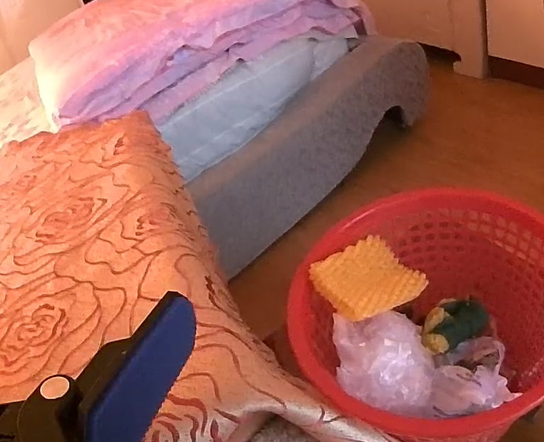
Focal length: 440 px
Operator: Give the depth of pixel <449, 295> relative to the camera. Tell me briefly.
Robot: Looks like 37.1 cm.
Operator: Give the depth of pixel <380, 134> relative to the camera. Tell me briefly.
Robot: Looks like 137.4 cm.
Operator: Give the depth of pixel <447, 290> relative to the camera. Tell me briefly.
Robot: Looks like 37.0 cm.
Operator: Give the depth of pixel <261, 141> relative to the camera. Tell me briefly.
Robot: Looks like 106.0 cm.
Operator: Give the depth of pixel <83, 254> relative to the camera. Tell me briefly.
Robot: Looks like 33.8 cm.
Operator: Give the depth of pixel <109, 332> relative to the camera. Tell me briefly.
Robot: Looks like 26.7 cm.
Operator: Distance of pixel <397, 91> from the lens? Tell me briefly.
Robot: It's about 122.5 cm away.
